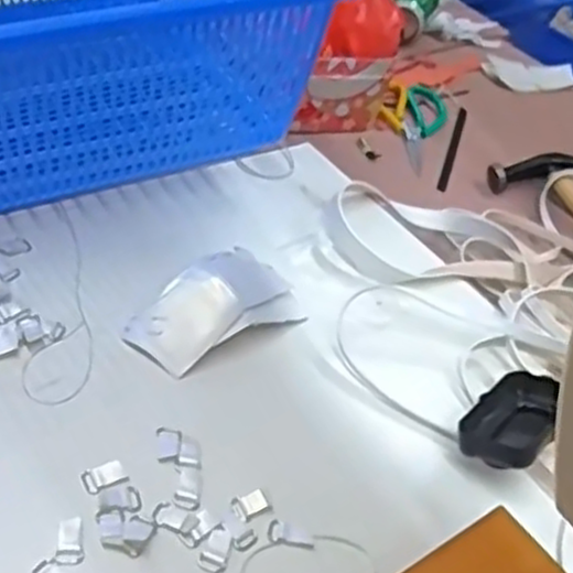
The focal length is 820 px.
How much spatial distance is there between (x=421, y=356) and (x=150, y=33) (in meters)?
0.31

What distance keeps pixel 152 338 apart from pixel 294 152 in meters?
0.30

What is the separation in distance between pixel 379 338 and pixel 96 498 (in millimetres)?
260

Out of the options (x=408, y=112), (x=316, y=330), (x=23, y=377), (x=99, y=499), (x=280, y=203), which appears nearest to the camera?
(x=99, y=499)

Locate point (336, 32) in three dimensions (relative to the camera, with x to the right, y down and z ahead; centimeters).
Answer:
(5.6, -29.0, 95.1)

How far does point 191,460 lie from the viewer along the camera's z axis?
515mm

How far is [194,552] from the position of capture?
0.47 m

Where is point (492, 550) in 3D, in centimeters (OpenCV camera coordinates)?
(12.0, 15.5, 48.7)

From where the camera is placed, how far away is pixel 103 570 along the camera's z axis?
44.6 cm

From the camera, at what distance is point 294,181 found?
77.2cm

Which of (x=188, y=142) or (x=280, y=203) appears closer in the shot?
(x=188, y=142)

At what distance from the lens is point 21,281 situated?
1.941 feet

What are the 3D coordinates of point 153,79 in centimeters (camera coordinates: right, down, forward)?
(-9.6, -14.8, 58.3)

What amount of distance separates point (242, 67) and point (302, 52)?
5.4 centimetres

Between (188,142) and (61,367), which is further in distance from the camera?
(188,142)

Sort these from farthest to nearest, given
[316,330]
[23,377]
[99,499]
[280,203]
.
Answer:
[280,203] → [316,330] → [23,377] → [99,499]

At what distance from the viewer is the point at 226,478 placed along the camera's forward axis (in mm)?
509

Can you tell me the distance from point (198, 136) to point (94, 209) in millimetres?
114

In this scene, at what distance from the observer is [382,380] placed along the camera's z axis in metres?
0.61

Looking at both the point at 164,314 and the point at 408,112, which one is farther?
the point at 408,112

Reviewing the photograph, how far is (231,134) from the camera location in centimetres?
66.7

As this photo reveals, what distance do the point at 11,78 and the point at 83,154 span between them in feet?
0.29

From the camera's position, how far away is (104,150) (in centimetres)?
60.9
